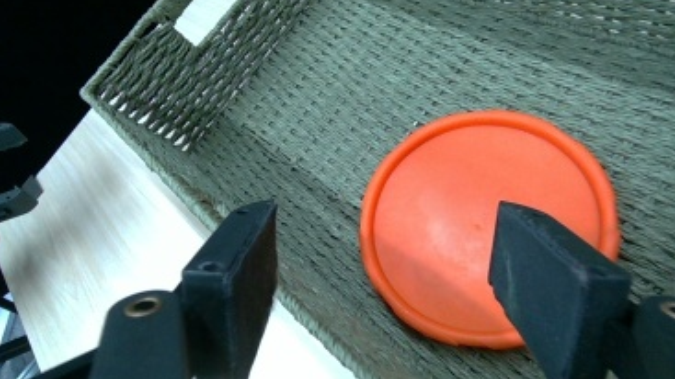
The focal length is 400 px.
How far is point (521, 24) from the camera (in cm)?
30.2
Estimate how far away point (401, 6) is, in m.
0.359
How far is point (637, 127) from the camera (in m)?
0.245
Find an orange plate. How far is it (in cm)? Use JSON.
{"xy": [482, 157], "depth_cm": 25.8}
